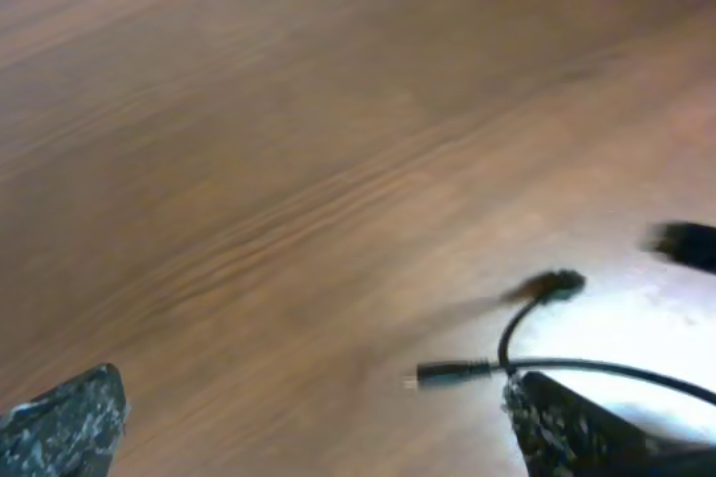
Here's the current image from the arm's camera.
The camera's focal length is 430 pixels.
**Lateral shift needed to align the end effector with the small plug @ <454, 375>, in millimetres? No need to be exact.**
right: 93 mm

**how far do I still have to push forward to be even with the small plug @ <454, 375>
Give it in millimetres. No need to be exact.**
approximately 171 mm

